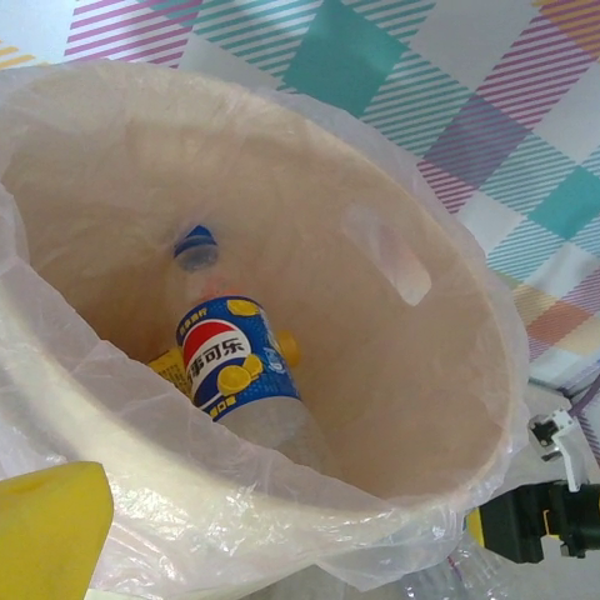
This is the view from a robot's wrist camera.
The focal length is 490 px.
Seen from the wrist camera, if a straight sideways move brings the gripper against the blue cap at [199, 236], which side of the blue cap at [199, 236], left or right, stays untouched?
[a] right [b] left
b
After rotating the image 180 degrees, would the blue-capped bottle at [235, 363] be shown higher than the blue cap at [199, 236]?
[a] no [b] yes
b
